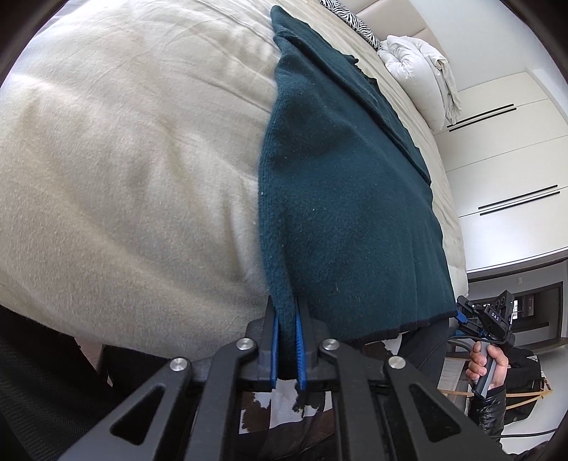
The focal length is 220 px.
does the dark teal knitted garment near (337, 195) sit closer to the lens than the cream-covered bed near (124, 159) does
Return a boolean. False
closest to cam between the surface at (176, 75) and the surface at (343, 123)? The surface at (176, 75).
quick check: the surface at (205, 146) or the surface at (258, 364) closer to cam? The surface at (258, 364).
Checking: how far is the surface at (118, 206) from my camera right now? ~70mm.
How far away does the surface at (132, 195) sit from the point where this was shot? ~75mm.
